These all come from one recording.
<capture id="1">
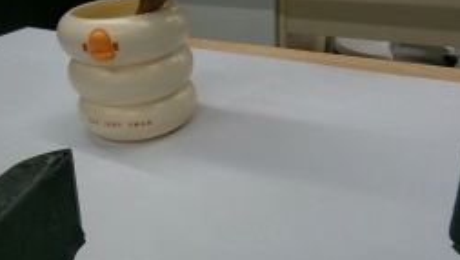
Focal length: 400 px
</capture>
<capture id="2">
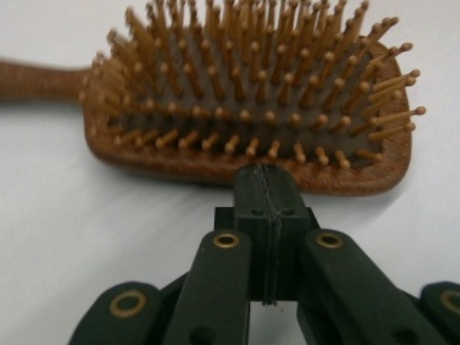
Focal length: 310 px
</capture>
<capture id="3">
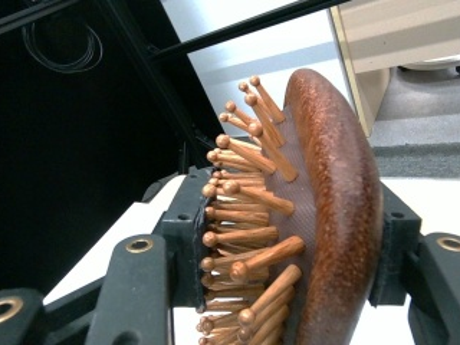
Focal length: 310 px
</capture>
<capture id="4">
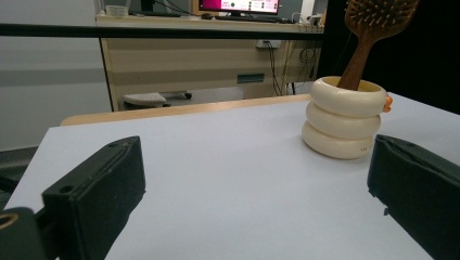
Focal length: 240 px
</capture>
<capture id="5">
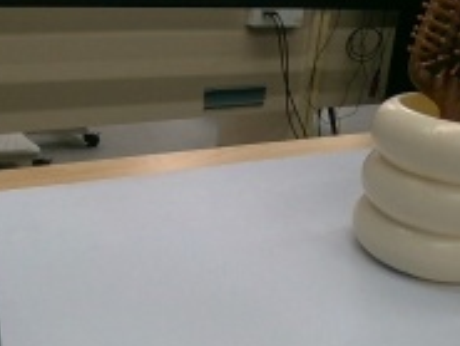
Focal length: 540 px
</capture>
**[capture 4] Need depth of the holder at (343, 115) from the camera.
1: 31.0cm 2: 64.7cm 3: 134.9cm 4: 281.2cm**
1

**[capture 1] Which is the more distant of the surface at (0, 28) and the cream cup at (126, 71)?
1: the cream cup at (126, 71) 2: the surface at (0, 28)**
2

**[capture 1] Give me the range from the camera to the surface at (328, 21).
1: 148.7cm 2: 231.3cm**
1

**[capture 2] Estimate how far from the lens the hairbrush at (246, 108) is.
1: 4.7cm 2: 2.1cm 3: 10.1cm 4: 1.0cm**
3

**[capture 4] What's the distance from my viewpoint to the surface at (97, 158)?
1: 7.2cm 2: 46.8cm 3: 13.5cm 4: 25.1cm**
1

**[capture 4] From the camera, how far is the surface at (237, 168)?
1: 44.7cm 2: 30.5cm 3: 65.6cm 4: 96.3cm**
2

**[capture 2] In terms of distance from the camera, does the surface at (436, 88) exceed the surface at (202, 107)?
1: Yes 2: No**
1

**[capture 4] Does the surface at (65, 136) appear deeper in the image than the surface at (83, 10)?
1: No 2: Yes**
1

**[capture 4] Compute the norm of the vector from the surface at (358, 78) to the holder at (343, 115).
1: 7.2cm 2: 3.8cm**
1

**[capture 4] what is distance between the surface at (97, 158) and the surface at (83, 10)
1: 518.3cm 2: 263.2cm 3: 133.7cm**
3

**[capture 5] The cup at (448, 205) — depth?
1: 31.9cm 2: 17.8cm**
1

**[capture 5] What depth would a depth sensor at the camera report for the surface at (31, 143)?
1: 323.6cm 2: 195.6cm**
2

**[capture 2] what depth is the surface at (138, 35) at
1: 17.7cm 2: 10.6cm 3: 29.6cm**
2

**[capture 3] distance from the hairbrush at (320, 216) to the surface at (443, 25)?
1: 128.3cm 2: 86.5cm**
1

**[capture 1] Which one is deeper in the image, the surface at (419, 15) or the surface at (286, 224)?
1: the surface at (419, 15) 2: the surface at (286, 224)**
1

